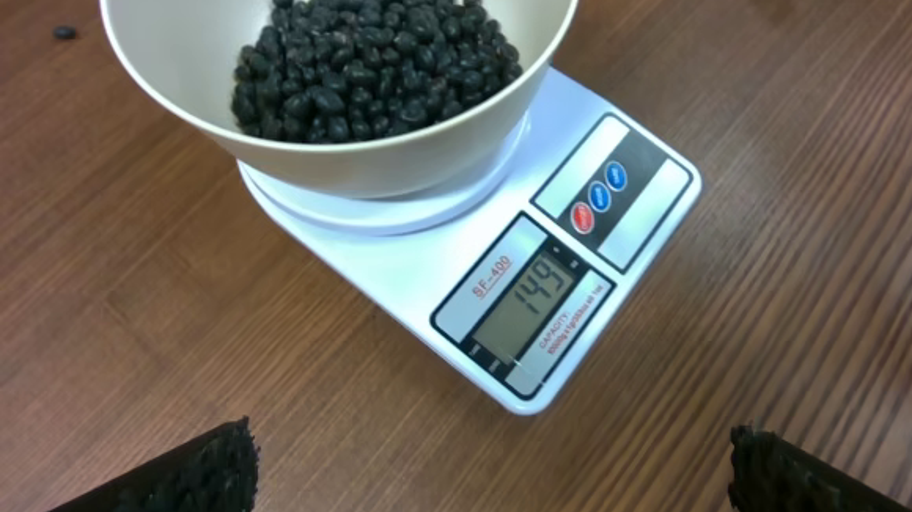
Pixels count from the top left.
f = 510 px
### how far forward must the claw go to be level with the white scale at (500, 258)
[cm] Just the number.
13.8

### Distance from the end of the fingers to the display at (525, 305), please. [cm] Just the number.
13.2

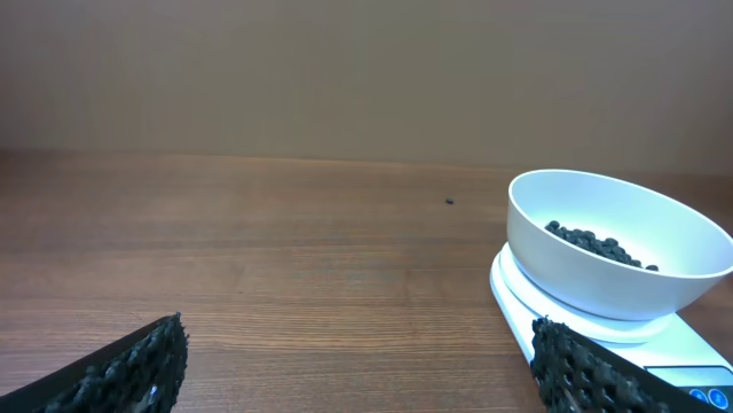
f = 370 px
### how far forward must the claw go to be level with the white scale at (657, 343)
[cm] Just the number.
14.4

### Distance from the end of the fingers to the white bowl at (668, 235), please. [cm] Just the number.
36.6

